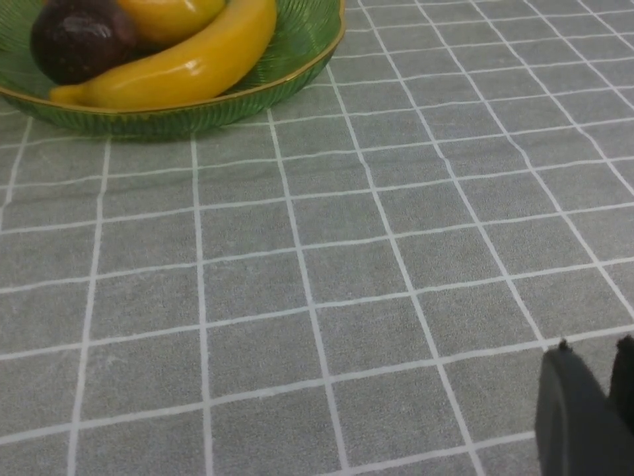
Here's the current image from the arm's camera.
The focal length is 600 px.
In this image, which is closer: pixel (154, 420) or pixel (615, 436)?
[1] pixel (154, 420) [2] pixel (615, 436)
[2]
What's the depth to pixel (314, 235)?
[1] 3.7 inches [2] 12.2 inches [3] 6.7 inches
[2]
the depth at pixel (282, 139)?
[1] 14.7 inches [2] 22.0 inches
[1]
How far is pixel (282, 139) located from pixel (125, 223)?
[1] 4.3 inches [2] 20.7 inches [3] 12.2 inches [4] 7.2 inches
[1]
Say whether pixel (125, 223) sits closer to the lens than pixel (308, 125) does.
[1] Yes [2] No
[1]
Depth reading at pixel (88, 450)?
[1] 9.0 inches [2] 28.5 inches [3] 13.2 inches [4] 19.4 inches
[1]
